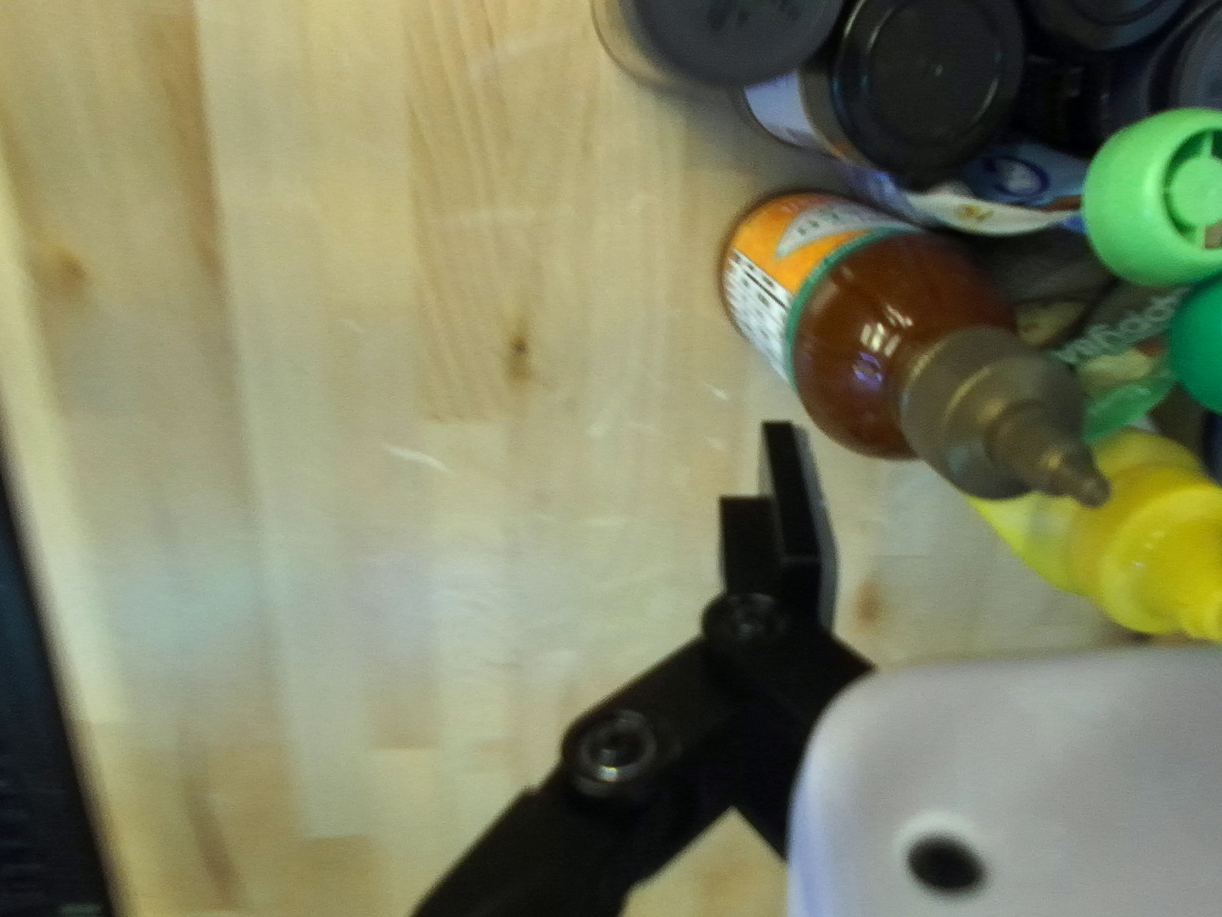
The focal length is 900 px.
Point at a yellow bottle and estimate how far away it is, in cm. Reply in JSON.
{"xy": [1151, 552], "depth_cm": 20.5}
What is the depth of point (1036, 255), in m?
0.250
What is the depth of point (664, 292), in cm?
30.5
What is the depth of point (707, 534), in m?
0.344
